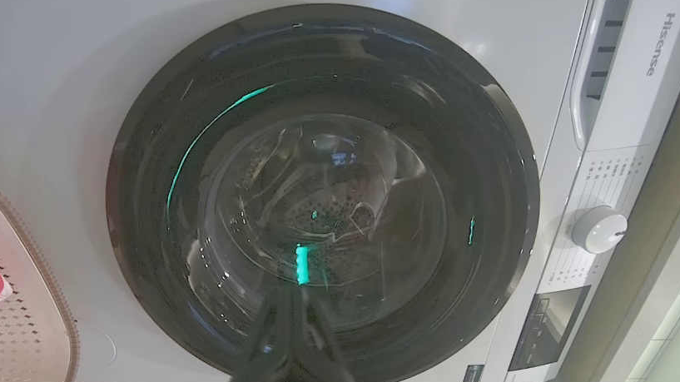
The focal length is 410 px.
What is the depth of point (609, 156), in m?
0.43
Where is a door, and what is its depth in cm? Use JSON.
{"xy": [320, 195], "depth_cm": 51.1}
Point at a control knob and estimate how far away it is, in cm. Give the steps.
Pixel: (598, 230)
Edge pixels: (581, 247), (617, 211)
Apparent size = sqrt((617 - 581)**2 + (247 - 211)**2) = 51 px
True size ~ 5.5 cm
Depth = focal length * true size / apparent size = 410 * 5.5 / 51 = 44.2 cm
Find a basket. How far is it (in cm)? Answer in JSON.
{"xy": [37, 336], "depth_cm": 54.2}
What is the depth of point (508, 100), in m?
0.38
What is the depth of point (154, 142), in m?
0.43
